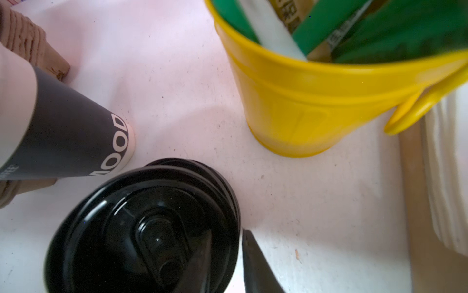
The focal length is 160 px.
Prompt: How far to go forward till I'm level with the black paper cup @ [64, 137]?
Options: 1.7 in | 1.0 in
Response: 1.7 in

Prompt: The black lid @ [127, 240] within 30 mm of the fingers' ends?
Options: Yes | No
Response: No

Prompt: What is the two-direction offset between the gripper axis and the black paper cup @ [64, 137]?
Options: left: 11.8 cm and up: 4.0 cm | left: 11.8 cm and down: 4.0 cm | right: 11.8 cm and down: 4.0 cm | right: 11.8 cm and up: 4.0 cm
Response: left: 11.8 cm and up: 4.0 cm

